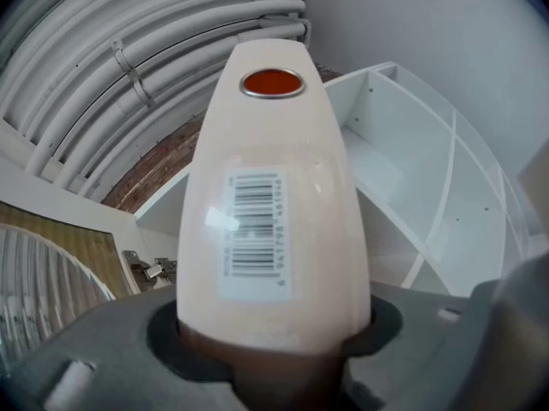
how wide the barcode label at pixel (256, 246) is? Answer in metres.

Around 0.033 m, I'd say.

I want to know how far the barcode label at pixel (256, 246) is from the camera. Answer in metres.

About 0.069 m.

